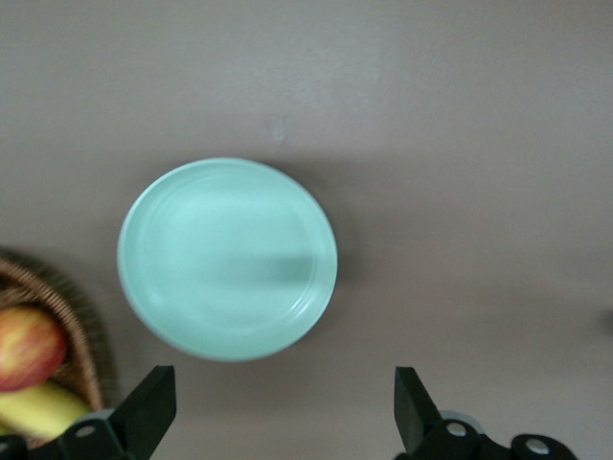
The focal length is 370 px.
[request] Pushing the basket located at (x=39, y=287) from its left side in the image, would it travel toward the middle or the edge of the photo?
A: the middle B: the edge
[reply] A
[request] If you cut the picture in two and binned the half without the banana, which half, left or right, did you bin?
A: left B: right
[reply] B
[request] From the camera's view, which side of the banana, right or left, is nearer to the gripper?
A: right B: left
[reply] A
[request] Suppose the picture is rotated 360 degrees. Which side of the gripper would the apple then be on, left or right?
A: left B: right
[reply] A
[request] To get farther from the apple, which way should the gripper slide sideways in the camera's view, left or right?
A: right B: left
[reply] A
